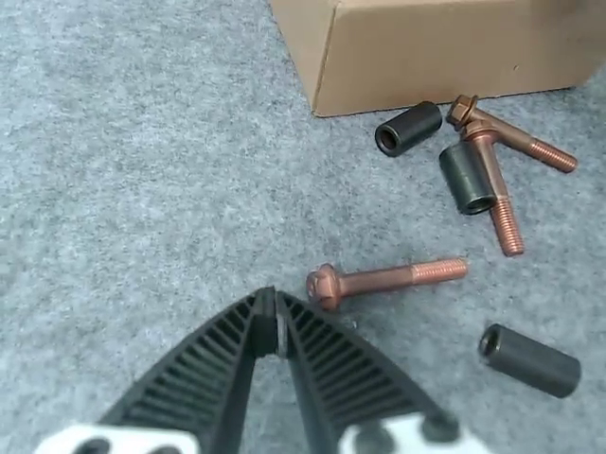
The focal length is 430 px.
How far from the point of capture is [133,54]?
0.24 m

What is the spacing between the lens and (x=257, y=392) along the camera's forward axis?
0.16 metres

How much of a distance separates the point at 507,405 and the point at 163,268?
0.504 ft

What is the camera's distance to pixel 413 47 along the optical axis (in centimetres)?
21.0

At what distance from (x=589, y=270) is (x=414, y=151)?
10.5 centimetres

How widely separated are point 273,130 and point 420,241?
0.316ft

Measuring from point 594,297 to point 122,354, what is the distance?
21.3cm

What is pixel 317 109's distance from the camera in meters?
0.23

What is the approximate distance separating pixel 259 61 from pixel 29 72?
123 mm

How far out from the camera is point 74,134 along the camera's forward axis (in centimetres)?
20.9

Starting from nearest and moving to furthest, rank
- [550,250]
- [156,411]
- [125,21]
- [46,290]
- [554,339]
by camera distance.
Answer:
[156,411], [46,290], [554,339], [550,250], [125,21]

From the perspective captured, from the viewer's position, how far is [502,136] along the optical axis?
23.9cm

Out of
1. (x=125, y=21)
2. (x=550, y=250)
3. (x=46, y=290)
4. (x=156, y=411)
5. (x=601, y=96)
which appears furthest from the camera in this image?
(x=601, y=96)

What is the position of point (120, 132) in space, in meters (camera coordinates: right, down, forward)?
(-0.090, -0.047, 0.214)

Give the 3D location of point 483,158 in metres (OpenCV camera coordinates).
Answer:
(0.095, -0.036, 0.224)

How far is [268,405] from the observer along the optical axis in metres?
0.16

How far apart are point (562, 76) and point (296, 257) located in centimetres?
20.7

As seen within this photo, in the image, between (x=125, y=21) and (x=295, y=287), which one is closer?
(x=295, y=287)

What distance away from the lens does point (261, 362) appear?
16.9cm

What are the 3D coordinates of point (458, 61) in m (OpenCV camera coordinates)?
(0.083, -0.087, 0.227)

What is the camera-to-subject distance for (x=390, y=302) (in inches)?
7.46

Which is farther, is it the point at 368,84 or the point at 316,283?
the point at 368,84

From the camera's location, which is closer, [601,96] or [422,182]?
[422,182]
